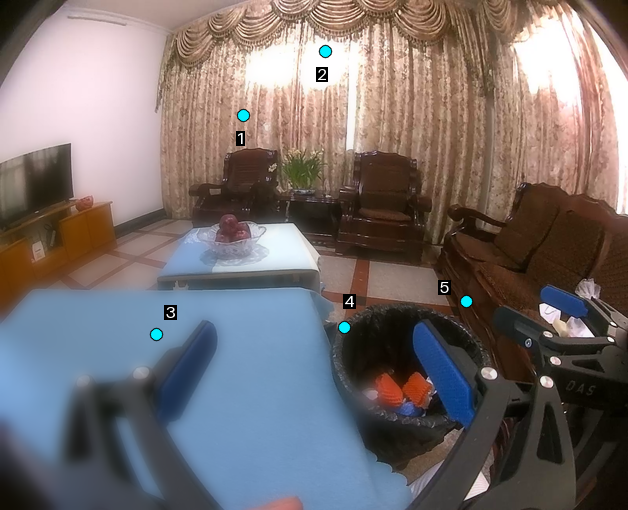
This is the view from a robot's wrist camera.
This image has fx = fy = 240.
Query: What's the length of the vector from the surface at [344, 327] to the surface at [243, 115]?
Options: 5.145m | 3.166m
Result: 3.166m
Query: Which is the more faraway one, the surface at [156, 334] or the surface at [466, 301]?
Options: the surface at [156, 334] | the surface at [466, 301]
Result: the surface at [466, 301]
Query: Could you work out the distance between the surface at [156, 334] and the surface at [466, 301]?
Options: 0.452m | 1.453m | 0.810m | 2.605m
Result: 1.453m
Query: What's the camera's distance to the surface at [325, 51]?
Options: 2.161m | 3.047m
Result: 2.161m
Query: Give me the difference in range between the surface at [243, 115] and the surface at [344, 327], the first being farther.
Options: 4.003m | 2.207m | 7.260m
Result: 2.207m
